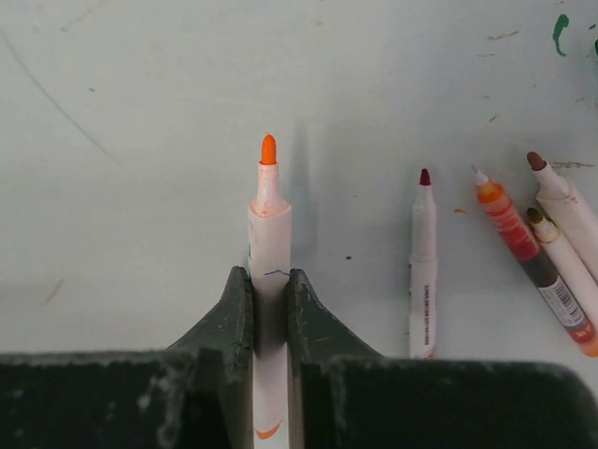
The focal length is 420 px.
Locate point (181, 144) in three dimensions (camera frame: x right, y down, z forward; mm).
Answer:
(-37, -25, 129)

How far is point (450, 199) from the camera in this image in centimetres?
15.5

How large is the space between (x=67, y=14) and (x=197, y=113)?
0.04 meters

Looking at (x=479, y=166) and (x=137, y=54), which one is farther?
(x=479, y=166)

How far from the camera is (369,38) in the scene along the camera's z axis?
0.12 meters

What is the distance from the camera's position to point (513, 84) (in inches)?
5.41

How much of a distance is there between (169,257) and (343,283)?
0.07 metres

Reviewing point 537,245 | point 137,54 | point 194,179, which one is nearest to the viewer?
point 137,54

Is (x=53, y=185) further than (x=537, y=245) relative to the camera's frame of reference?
No

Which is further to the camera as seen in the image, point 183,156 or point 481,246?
point 481,246

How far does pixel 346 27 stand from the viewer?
121 millimetres

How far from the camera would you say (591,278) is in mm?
173

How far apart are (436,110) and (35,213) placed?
13.5 centimetres

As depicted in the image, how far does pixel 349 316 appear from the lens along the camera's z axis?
6.85 inches

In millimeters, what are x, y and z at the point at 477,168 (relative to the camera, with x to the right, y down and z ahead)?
(62, -20, 150)

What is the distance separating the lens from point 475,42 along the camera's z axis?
0.13 m

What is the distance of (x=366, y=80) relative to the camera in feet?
0.42

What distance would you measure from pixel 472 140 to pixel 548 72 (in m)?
0.03

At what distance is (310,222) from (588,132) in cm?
10.2

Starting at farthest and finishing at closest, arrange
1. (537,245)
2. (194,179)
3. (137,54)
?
(537,245), (194,179), (137,54)

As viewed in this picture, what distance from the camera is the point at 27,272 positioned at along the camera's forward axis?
14.1cm

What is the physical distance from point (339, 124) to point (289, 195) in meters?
0.03

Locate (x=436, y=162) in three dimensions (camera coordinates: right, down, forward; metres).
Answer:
(0.047, -0.021, 0.146)
